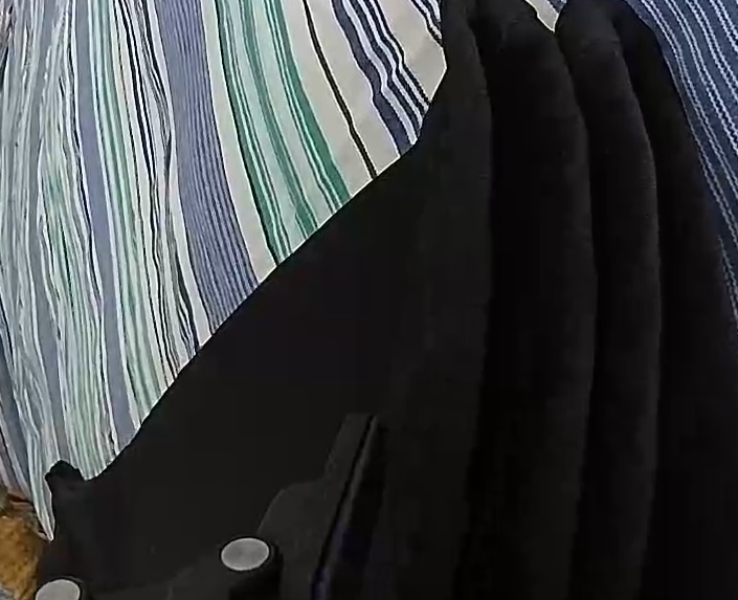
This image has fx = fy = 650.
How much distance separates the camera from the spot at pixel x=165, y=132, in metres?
Estimated at 0.338m.

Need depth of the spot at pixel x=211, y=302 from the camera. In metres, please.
Close to 0.271m.

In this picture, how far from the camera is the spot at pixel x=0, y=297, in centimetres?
Depth: 97.8cm.

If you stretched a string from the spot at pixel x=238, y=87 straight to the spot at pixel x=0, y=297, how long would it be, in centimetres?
Approximately 94.2cm.

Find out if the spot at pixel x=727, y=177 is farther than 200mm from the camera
no

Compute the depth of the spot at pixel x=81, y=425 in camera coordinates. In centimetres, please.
Depth: 57.3cm.

